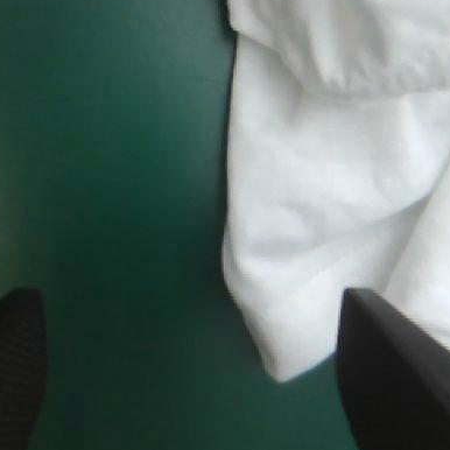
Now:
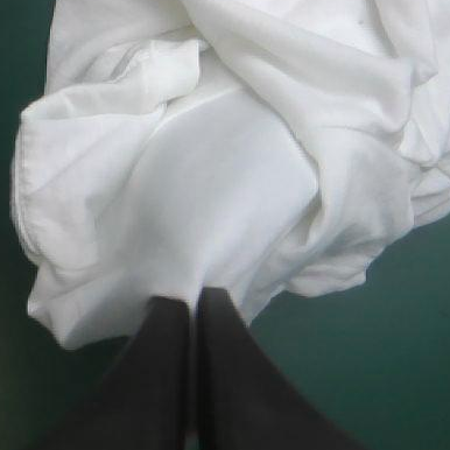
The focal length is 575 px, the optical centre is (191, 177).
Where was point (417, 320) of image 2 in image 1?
out of view
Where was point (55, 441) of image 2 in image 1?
on the gripper
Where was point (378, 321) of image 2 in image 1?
out of view
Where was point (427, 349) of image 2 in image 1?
out of view
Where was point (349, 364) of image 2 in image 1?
out of view
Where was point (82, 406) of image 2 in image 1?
on the gripper
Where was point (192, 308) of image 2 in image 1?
on the gripper
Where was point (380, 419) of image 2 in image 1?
out of view
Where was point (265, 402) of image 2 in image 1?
on the gripper
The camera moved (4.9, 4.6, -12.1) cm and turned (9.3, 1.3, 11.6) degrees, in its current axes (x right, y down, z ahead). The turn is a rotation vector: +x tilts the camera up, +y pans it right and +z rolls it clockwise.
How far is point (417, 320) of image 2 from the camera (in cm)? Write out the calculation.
Match in image 1: out of view, so can't triangulate
Depth: about 28.8 cm
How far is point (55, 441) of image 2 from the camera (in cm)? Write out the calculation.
Match in image 1: it moves with the camera, so can't triangulate
Depth: about 6.7 cm
